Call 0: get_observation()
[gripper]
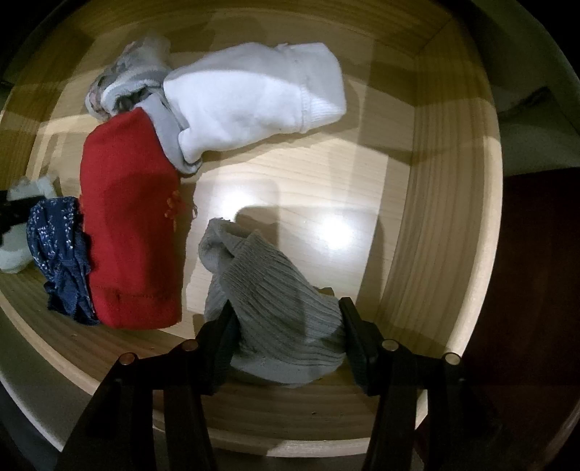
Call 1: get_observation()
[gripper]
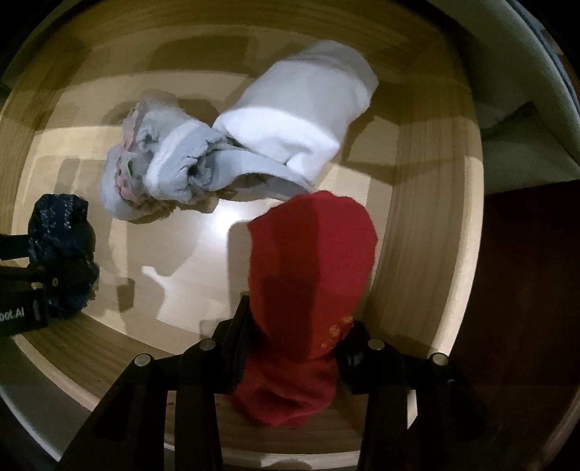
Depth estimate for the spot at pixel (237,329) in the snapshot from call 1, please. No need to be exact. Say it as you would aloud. Eight centimetres
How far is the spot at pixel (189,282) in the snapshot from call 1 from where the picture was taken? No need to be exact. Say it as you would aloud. Thirteen centimetres
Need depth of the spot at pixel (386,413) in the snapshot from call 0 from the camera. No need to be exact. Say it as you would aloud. Five centimetres
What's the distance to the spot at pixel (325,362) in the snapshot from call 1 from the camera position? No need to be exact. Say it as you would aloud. Eight centimetres
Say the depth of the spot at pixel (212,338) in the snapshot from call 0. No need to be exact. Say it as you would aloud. Eight centimetres
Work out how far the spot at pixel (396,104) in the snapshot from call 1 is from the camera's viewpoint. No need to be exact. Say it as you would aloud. Fourteen centimetres
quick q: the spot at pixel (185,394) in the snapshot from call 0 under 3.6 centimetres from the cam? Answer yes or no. No
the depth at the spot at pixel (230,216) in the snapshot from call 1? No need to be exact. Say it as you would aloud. Thirteen centimetres
